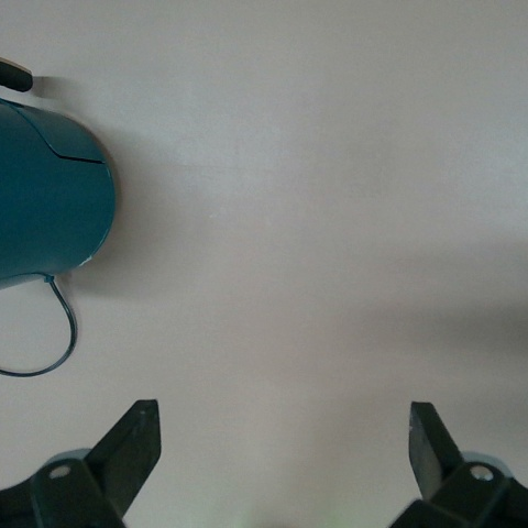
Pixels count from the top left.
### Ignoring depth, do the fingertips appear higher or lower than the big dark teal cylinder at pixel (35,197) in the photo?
lower

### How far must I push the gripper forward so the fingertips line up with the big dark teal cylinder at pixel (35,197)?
around 11.5 inches

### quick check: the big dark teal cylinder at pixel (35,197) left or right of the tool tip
left

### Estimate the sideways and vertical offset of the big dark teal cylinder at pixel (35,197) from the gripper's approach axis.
left 11.1 inches, then up 4.4 inches

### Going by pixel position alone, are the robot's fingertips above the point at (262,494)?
yes

